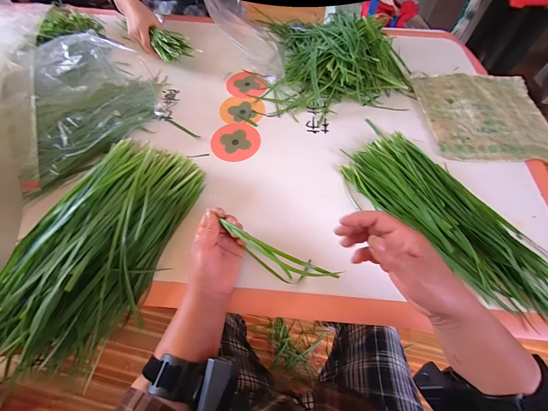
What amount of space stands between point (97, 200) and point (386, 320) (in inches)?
17.33

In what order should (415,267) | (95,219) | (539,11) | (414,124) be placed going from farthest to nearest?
(539,11), (414,124), (95,219), (415,267)

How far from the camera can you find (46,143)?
407 mm

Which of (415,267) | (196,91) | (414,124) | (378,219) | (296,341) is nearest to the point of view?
(415,267)

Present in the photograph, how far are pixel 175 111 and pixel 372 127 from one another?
409 mm

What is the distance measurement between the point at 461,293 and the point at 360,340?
13.13 inches

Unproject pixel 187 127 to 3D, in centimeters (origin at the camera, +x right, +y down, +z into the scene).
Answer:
(-17.2, -15.7, 50.6)

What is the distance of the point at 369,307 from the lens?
0.362 meters

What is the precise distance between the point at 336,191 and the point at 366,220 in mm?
180

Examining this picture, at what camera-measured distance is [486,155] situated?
464 millimetres

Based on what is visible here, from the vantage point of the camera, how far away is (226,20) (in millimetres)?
556

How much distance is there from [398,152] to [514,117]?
0.312 m

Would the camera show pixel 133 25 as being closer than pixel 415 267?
No

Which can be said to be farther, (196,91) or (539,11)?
(539,11)

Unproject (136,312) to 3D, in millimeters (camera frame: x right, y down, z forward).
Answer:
(-184, 143, 339)

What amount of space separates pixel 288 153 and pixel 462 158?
32.6cm

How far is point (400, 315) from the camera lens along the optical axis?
13.62 inches

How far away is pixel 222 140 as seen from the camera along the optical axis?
1.604 ft

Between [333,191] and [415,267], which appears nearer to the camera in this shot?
[415,267]

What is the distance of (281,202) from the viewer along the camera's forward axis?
42.8cm

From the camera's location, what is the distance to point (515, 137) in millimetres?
479

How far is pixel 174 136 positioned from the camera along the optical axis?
0.490 meters

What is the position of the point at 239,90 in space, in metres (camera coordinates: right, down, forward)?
(-0.078, -0.260, 0.569)
